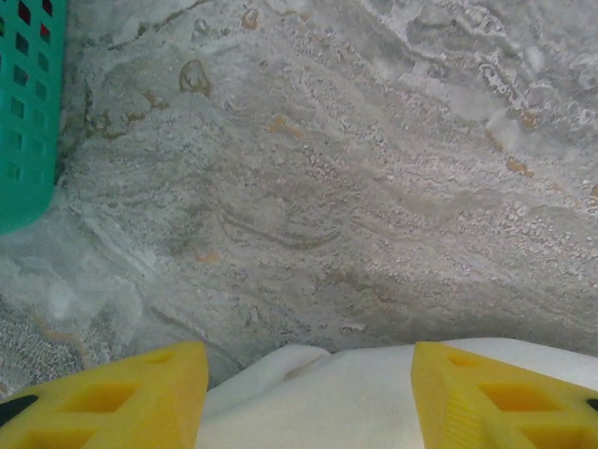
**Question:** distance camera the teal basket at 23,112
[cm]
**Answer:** 12.5 cm.

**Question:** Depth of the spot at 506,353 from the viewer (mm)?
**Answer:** 134 mm.

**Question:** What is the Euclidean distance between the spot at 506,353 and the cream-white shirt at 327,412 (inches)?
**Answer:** 2.8 in.

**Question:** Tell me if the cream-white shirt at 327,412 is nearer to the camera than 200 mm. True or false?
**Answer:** True.

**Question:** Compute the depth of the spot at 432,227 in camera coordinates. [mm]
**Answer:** 149 mm.

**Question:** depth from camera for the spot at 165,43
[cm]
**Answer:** 15.3 cm.

